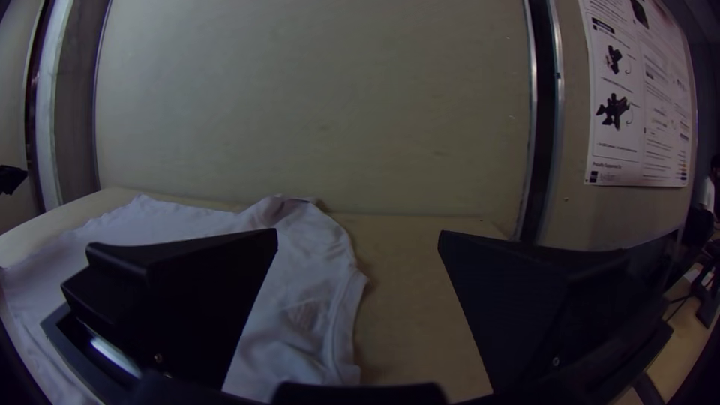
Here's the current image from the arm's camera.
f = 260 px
> Looking at this photo, is the shirt located at (299, 293) farther from the camera than point (508, 26)?
No
> So how far away from us is point (502, 91) in this picture? [millimetres]
Approximately 507 mm
> The shirt located at (299, 293) and point (386, 369): distance? [millimetres]
Approximately 145 mm
> Could you estimate how far point (441, 317) is from the camera? [millimetres]
Approximately 244 mm
> What's the depth of point (220, 274) in this frame? [millimetres]
Approximately 64 mm
